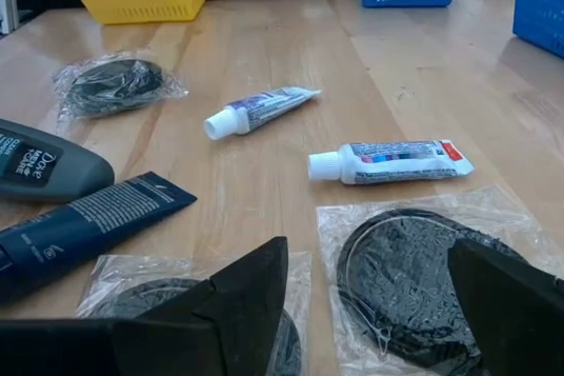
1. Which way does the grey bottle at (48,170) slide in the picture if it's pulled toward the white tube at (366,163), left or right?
right
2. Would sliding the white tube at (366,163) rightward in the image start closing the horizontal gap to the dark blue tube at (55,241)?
no
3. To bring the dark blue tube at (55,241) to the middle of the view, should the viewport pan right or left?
left
